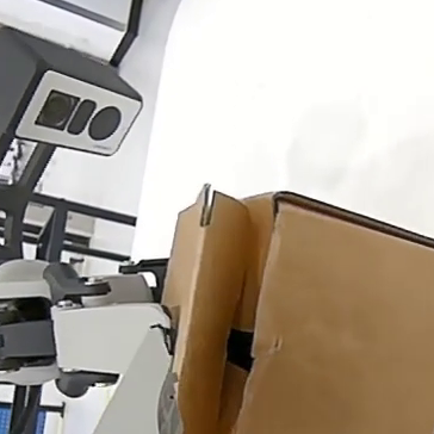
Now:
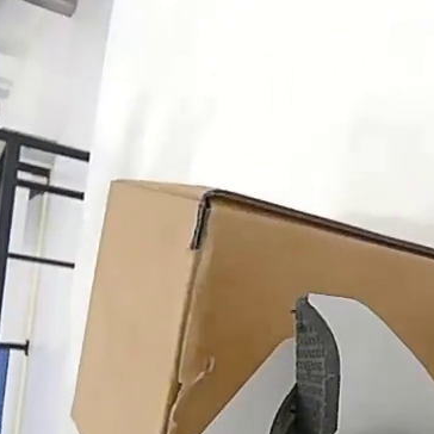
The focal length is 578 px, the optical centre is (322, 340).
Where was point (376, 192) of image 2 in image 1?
[413, 209]
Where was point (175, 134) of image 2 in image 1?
[221, 182]
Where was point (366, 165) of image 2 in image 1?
[403, 187]
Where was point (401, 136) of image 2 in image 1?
out of view
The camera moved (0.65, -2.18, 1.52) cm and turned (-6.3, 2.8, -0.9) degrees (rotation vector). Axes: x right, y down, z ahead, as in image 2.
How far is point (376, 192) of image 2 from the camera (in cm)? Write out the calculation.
Same point in image 1: (413, 209)
Lens distortion: small
With the camera's turn undone = (413, 209) rotated by (6.3, -2.8, 0.9) degrees = (389, 143)
Parallax in y = 143 − 192 = -49 px
Pixels from centre = 143 − 340 = -197 px
Depth = (focal length × move down − pixels from centre × move ahead) ÷ parallax = (578 × (-2.18) − (-197) × 1.52) ÷ (-49) = (-1260.04 − (-299.44)) ÷ (-49) = -960.6 ÷ (-49) = 19.6 cm
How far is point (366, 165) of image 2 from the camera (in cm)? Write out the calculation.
Same point in image 1: (403, 187)
Lens distortion: small
With the camera's turn undone = (403, 187) rotated by (6.3, -2.8, 0.9) degrees = (380, 119)
Parallax in y = 119 − 165 = -46 px
Pixels from centre = 119 − 340 = -221 px
Depth = (focal length × move down − pixels from centre × move ahead) ÷ parallax = (578 × (-2.18) − (-221) × 1.52) ÷ (-46) = (-1260.04 − (-335.92)) ÷ (-46) = -924.12 ÷ (-46) = 20.1 cm
